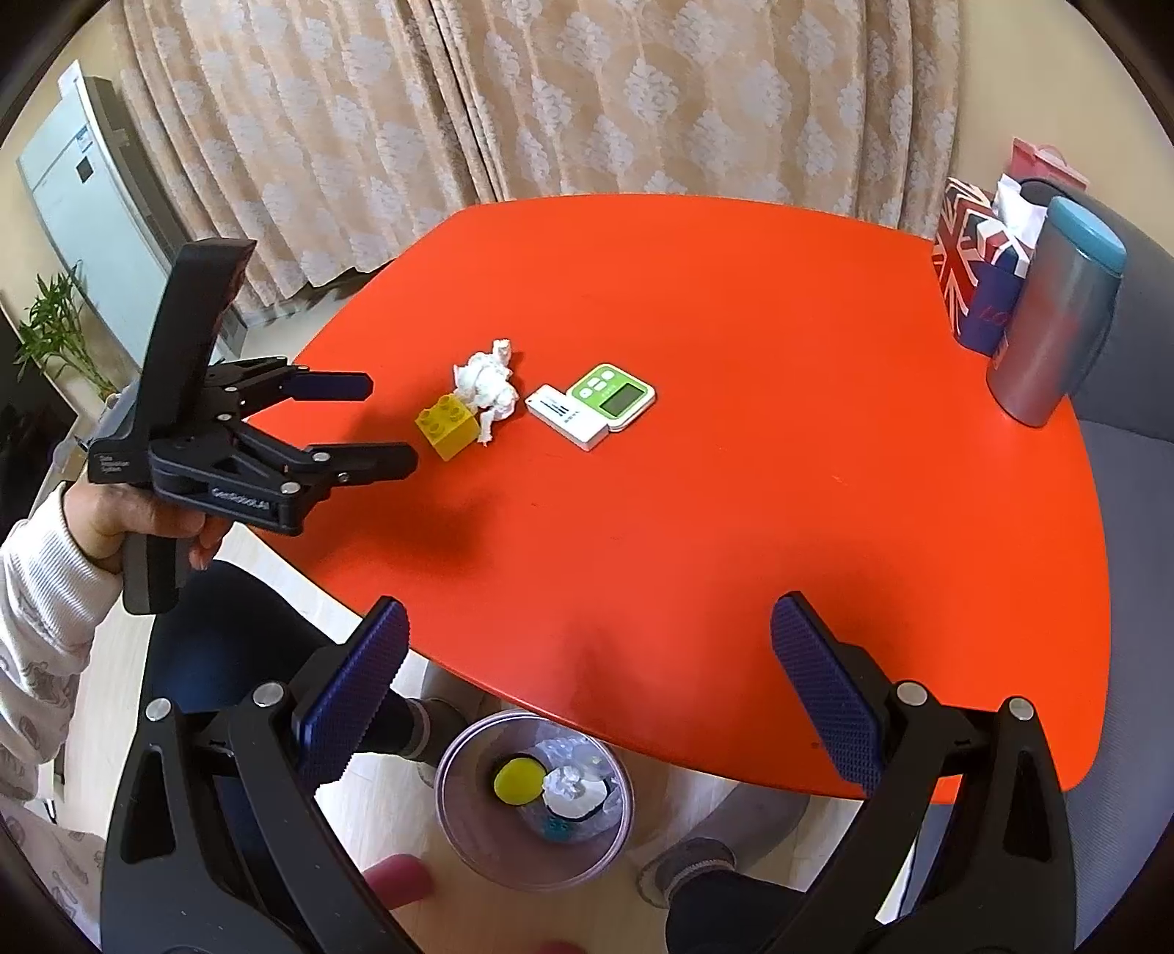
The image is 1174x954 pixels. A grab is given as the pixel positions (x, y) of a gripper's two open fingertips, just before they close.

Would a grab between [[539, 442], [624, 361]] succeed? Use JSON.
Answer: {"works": true}

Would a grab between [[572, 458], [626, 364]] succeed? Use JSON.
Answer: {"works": true}

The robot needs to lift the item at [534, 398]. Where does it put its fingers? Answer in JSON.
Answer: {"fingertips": [[553, 443], [630, 369]]}

